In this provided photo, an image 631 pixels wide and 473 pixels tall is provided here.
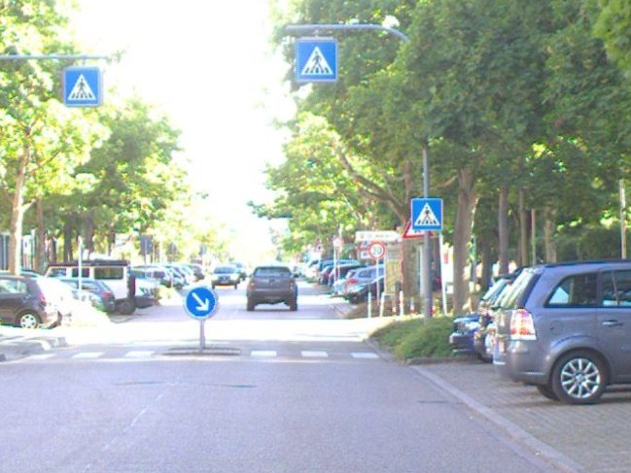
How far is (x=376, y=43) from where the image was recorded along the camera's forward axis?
7786 cm

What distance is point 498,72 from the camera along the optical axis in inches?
2079

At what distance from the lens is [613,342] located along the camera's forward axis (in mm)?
37472

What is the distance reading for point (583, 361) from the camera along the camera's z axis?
3747 cm
